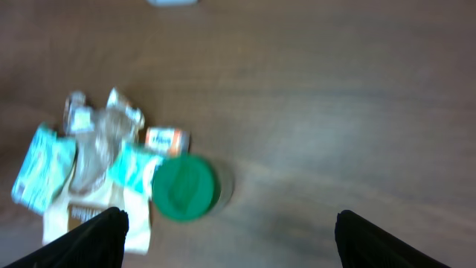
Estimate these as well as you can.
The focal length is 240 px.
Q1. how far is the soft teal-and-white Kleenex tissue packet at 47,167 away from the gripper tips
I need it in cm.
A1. 37 cm

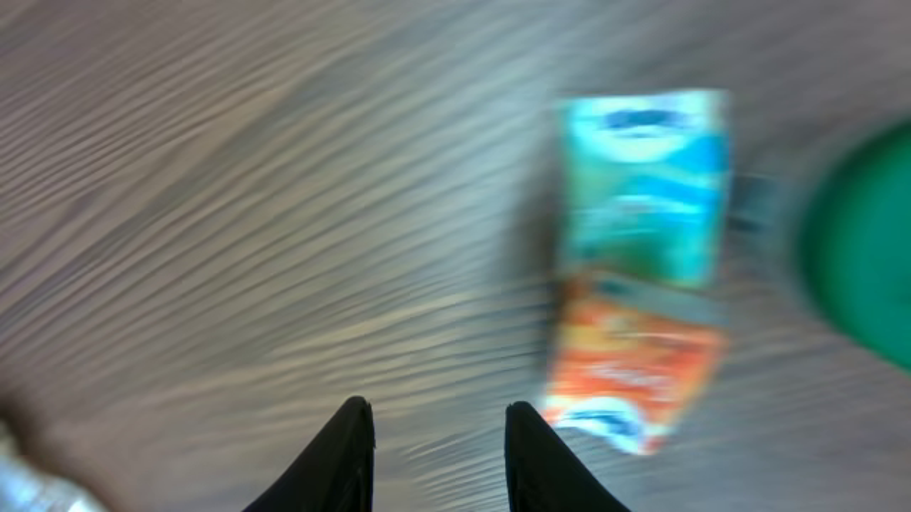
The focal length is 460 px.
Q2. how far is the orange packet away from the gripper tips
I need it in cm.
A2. 10 cm

